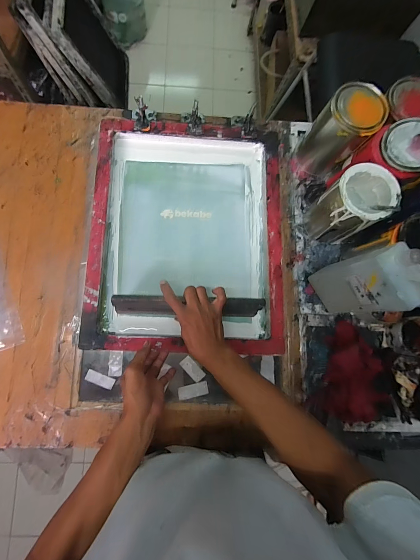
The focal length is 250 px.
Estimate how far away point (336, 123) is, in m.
0.507
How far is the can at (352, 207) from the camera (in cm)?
53.5
